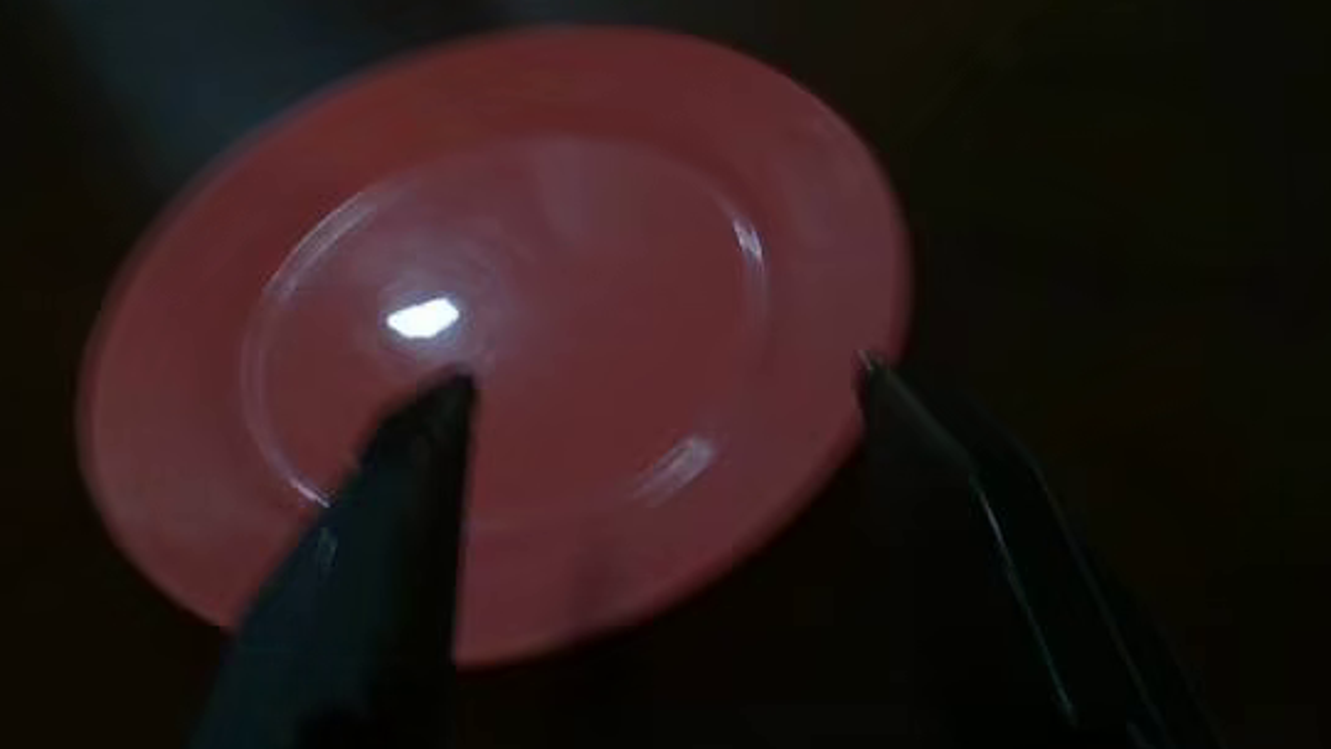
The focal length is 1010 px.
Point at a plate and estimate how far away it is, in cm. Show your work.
Location: (619, 222)
Edge pixels: (87, 479), (899, 217)
Apparent size = √((899 - 87)² + (479 - 217)²) = 853 px
Actual size ≈ 19.3 cm
Depth = focal length × actual size / apparent size = 1010 × 19.3 / 853 = 22.9 cm
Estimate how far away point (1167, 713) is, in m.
0.064
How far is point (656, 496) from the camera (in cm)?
19.4
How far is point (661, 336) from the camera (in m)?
0.219
